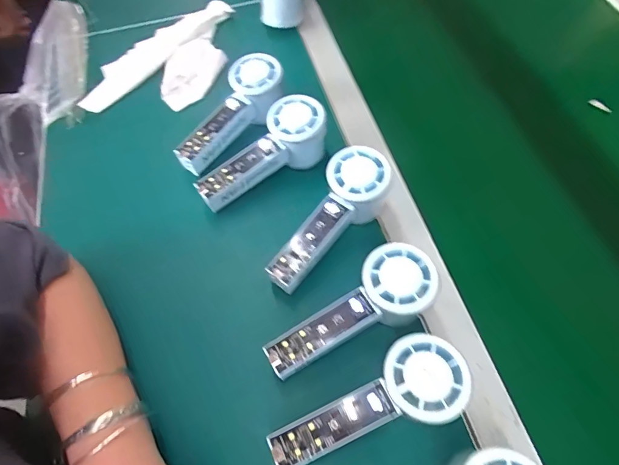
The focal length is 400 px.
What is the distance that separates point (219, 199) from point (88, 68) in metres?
0.308

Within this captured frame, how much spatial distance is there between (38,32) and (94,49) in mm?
132

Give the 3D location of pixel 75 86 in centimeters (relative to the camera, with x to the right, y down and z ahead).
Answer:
(-31.1, -19.4, 51.5)

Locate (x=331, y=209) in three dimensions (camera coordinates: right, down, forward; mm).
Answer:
(20, -21, 373)

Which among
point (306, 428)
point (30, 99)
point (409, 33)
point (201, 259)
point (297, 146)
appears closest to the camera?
point (306, 428)

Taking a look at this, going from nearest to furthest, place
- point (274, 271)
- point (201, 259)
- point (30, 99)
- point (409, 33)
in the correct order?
point (274, 271)
point (201, 259)
point (30, 99)
point (409, 33)

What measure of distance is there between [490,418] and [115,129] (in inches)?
19.79

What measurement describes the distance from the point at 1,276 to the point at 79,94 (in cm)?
36.0

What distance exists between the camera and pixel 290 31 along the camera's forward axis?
56.2 cm

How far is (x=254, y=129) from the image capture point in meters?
0.477

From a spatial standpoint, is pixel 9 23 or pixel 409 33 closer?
pixel 9 23

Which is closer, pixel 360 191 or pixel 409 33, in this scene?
pixel 360 191

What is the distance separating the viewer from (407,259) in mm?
329

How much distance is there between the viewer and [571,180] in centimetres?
114.5

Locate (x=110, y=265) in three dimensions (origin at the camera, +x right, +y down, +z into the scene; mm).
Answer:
(-238, 39, 466)

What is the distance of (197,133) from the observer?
0.427m

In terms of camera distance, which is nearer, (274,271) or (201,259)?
(274,271)

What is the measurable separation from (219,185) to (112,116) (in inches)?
8.18

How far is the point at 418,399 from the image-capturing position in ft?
0.931

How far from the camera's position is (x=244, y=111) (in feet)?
1.454

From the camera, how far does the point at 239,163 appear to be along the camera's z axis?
1.337 feet

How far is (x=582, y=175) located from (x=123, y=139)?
114.9 centimetres

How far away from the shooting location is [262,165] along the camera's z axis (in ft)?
1.347
